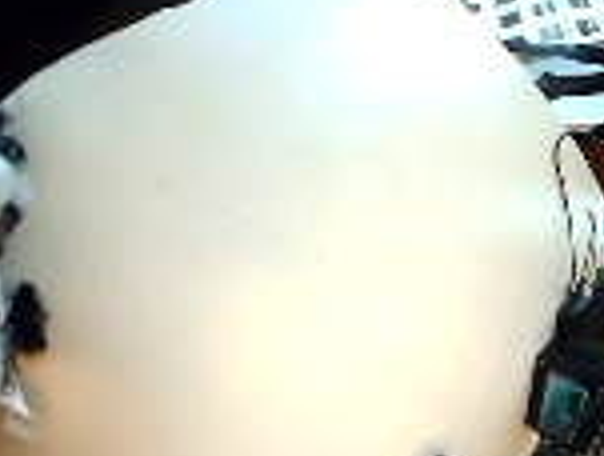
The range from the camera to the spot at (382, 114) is 180 mm.
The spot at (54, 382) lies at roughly 110 mm from the camera.
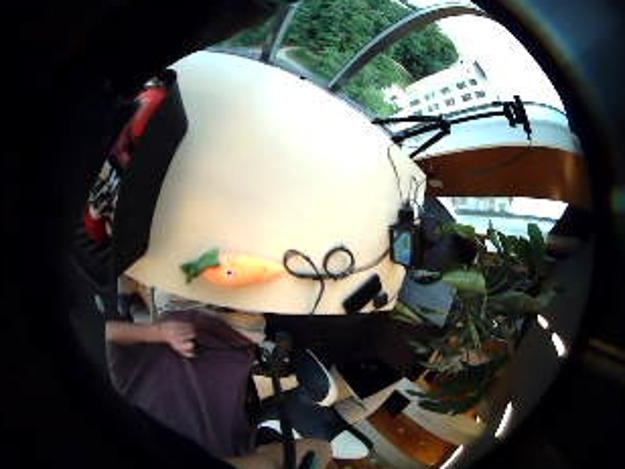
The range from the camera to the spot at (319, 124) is 321 mm.
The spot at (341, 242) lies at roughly 400 mm from the camera.
